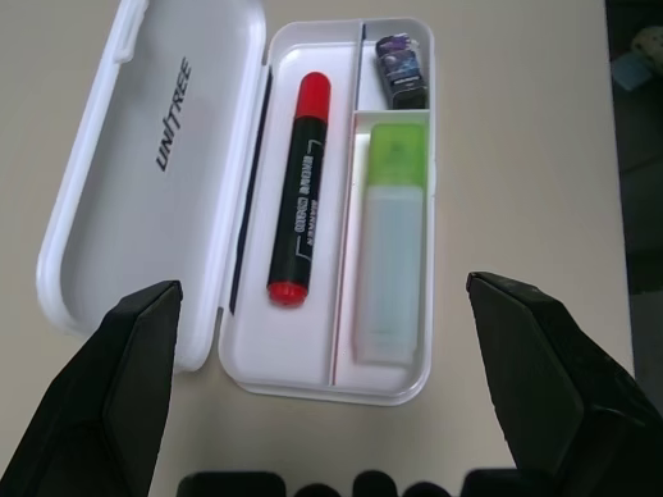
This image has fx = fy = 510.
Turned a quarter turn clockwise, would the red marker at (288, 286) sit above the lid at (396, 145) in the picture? yes
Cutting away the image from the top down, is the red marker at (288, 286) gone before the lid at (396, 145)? no
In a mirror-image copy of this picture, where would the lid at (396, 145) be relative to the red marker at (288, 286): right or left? left
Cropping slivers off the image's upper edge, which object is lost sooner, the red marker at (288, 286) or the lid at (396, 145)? the lid
